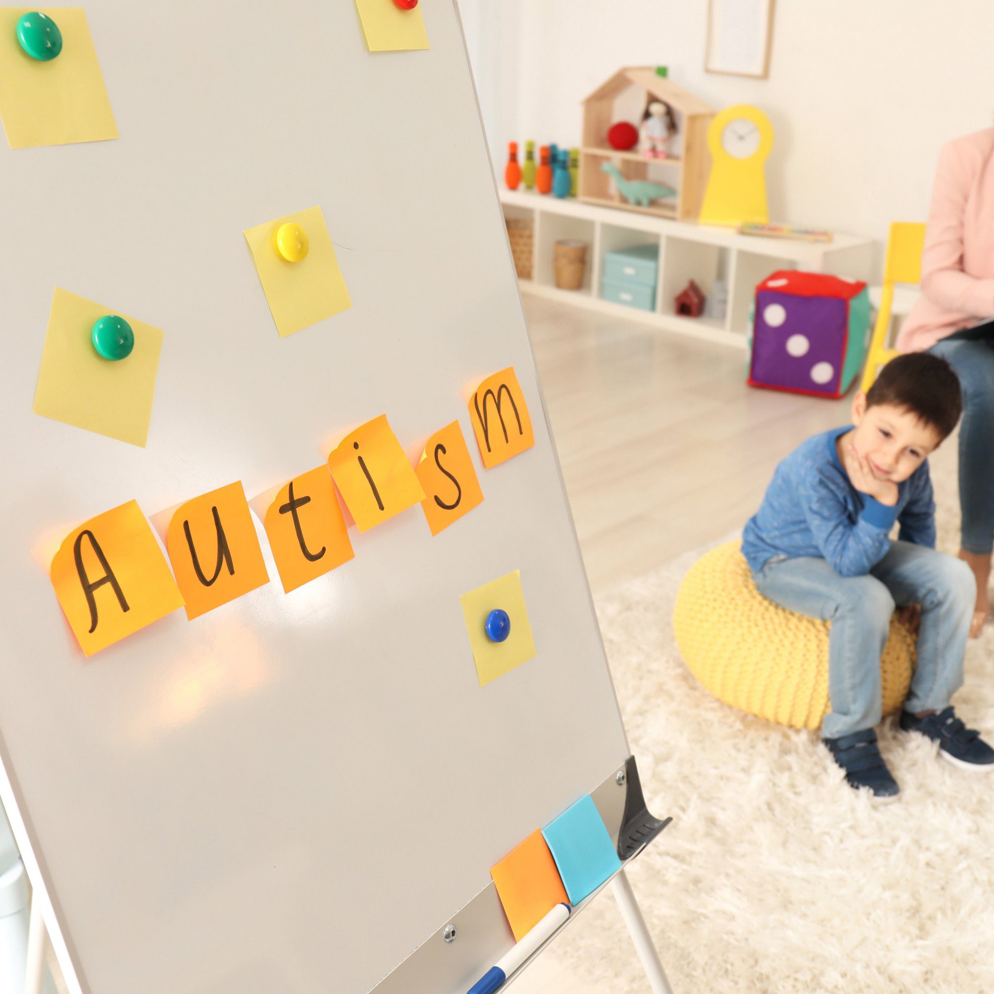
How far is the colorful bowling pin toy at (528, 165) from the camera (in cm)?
453.1
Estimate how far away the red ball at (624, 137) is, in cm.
413.7
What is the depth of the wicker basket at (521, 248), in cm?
462.1
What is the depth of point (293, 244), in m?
0.646
